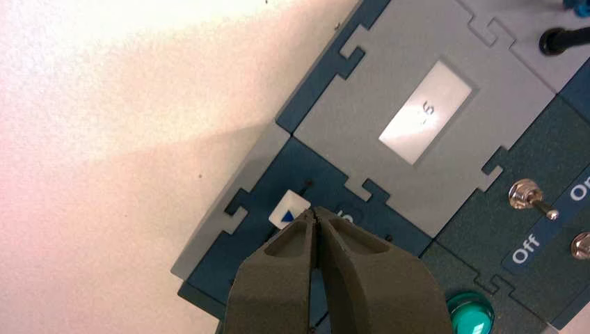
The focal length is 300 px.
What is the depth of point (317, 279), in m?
0.168
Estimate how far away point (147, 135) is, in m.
0.233
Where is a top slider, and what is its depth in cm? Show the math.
Location: (290, 209)
Endpoints: (277, 227), (300, 196)
Size in pixels = sqrt((300 - 277)^2 + (227 - 196)^2) = 39 px
Real size ≈ 2.0 cm
Depth = focal length * real size / size in pixels = 300 * 2.0 / 39 = 15.4 cm
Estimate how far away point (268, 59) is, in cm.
22.7
